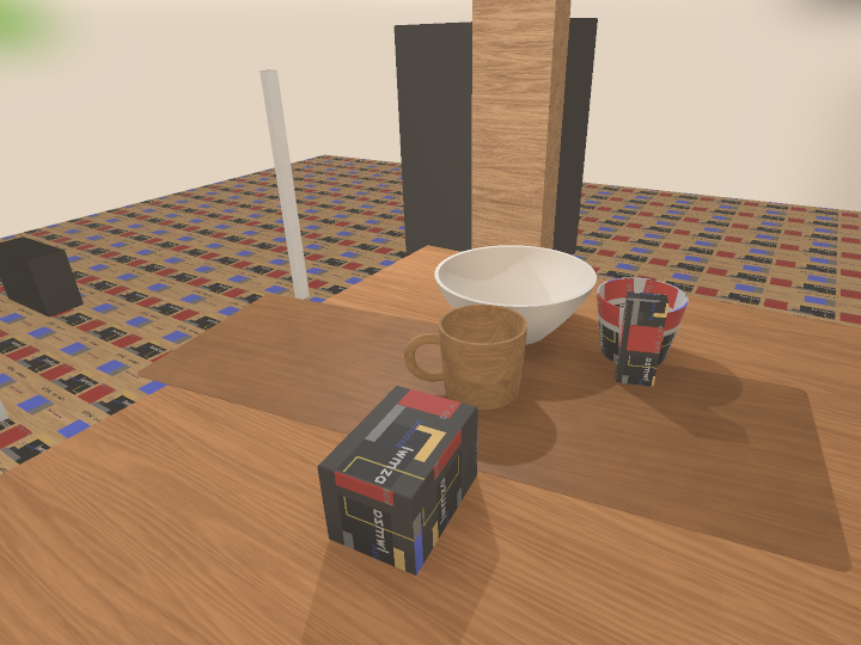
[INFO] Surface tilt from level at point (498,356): 87 deg
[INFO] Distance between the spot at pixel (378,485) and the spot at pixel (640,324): 29.9cm
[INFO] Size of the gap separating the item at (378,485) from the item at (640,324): 19.0cm
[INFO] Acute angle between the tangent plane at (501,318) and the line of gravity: 2 deg
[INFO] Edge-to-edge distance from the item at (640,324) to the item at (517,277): 4.8cm
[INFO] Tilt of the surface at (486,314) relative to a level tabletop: 88 deg
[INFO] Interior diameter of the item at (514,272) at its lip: 16.9cm
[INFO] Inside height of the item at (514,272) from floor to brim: 6.2cm
